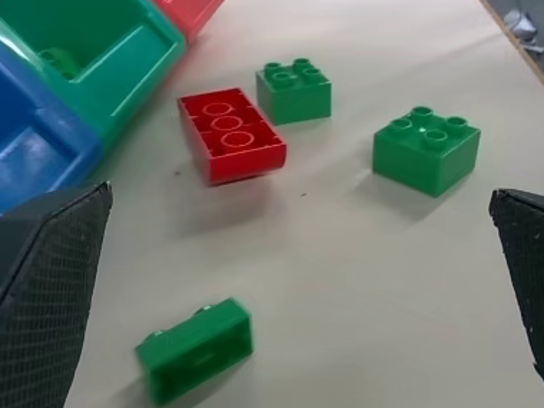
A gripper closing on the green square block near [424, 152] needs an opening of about 42 millimeters.
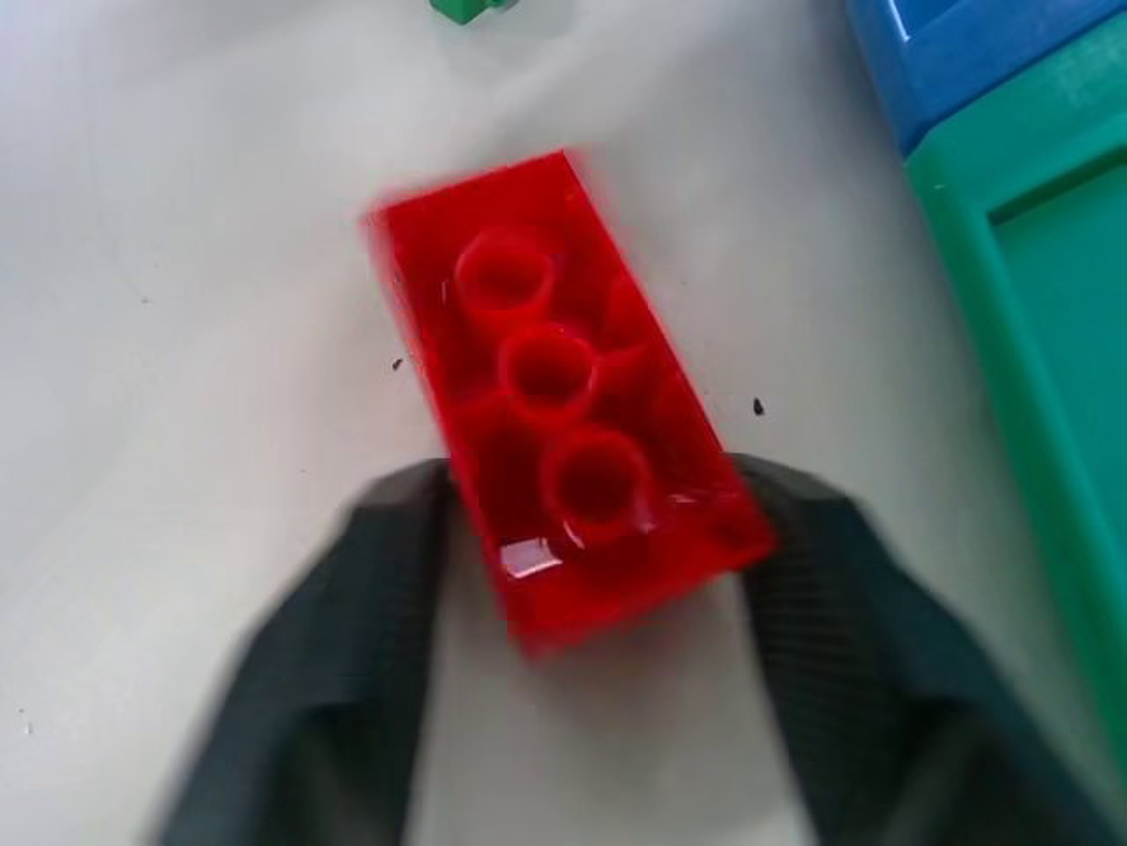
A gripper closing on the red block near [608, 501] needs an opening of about 30 millimeters.
